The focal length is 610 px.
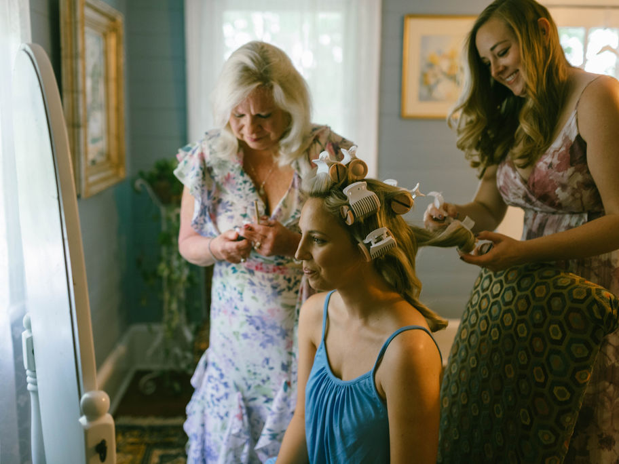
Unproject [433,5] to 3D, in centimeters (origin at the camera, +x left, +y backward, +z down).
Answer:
(-74, -363, -136)

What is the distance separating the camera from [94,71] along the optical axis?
2803 mm

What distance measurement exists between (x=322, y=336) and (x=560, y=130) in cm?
74

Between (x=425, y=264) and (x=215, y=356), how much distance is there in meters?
2.10

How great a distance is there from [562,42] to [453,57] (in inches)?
24.3

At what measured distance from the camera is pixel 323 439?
124cm

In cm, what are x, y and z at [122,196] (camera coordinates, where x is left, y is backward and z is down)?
(107, -346, -20)

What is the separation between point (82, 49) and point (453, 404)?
1.96 m

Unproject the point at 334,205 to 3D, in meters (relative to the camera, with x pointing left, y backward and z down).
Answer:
(-0.05, -1.17, -0.05)

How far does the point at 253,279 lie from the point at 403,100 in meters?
2.29

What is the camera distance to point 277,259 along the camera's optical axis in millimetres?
1727

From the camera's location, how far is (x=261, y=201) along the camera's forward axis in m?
1.75

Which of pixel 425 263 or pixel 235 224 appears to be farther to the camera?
pixel 425 263

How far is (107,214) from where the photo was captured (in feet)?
10.5

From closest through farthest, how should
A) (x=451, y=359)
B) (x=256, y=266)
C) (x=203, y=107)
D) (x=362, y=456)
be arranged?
(x=362, y=456), (x=451, y=359), (x=256, y=266), (x=203, y=107)

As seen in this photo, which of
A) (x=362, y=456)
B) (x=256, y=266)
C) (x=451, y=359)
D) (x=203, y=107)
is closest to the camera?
(x=362, y=456)

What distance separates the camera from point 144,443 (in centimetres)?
289

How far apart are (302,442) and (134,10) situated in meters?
2.96

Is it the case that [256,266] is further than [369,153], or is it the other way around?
[369,153]

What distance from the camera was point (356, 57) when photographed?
11.9ft

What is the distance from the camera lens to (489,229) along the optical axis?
1771 mm

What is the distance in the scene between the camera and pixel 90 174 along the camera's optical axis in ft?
9.07

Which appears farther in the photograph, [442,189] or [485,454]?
[442,189]
